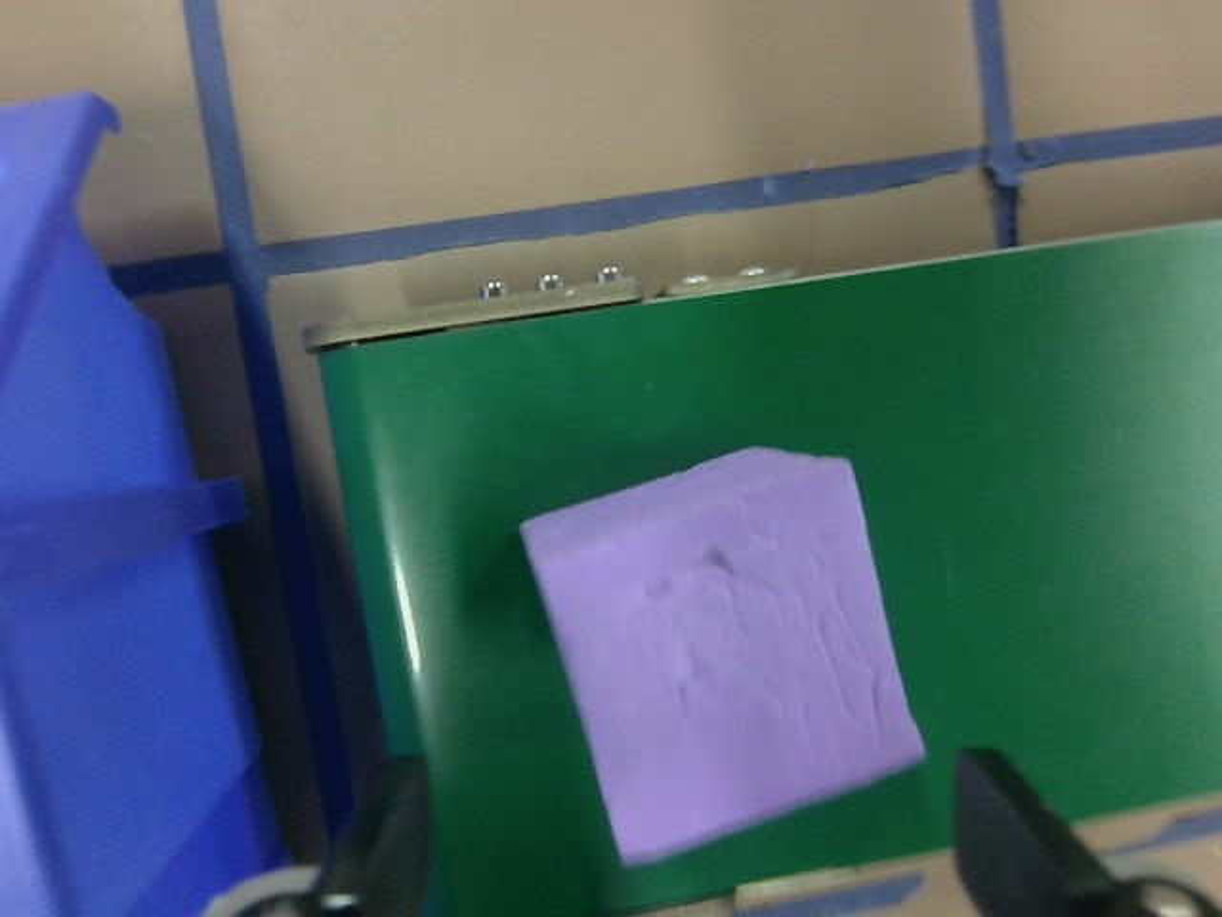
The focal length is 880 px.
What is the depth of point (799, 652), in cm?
16.4
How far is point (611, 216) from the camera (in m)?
0.277
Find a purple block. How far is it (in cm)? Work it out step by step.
Location: (726, 640)
Edges: (574, 693), (881, 599)
Size in the image = sqrt((881 - 574)^2 + (693 - 599)^2) = 321 px
Real size ≈ 6.0 cm
Distance = focal length * real size / size in the image = 880 * 6.0 / 321 = 16.4 cm
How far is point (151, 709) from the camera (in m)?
0.199
